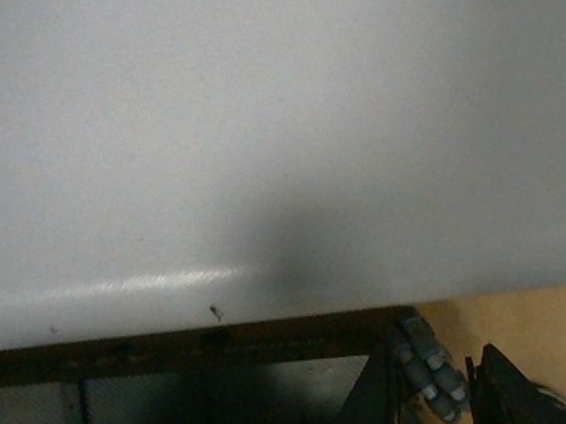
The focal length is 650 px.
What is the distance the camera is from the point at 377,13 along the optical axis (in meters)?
0.124

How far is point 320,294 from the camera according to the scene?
0.425 ft

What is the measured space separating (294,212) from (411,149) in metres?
0.026

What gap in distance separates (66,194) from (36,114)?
17 mm

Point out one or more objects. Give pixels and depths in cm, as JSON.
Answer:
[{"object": "white table", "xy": [323, 59], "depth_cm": 12.6}]

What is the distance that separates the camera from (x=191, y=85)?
0.131 metres

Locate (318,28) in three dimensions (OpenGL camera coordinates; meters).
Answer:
(0.007, 0.036, -0.126)

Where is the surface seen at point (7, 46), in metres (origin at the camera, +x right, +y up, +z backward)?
(-0.055, 0.033, -0.137)

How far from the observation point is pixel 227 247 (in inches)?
5.14

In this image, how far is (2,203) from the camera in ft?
0.454

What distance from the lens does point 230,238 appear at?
13.0 cm

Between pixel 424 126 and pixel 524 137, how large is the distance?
0.063 feet

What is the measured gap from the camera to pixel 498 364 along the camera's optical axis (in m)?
0.084

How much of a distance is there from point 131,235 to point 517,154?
0.255ft

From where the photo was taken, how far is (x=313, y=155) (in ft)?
0.417
